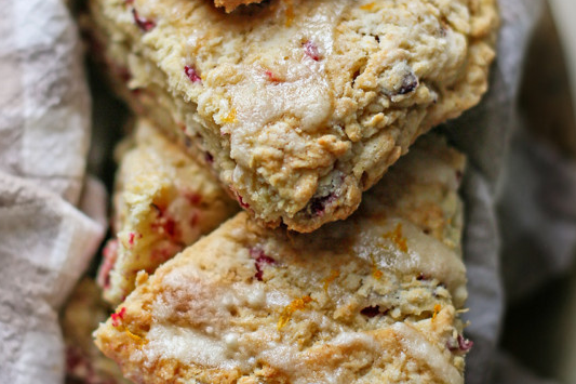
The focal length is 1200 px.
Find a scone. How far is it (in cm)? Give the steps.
Position in the image: (299, 69)
Edge pixels: (115, 69), (487, 69)
Apparent size = 487 - 115 = 372 px
Physical size: about 8.8 cm
Distance = focal length * physical size / apparent size = 1200 * 8.8 / 372 = 28.4 cm
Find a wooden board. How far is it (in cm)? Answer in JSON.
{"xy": [545, 42], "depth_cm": 38.0}
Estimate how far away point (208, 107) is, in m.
0.277
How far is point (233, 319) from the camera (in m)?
0.282
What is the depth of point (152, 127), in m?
0.323
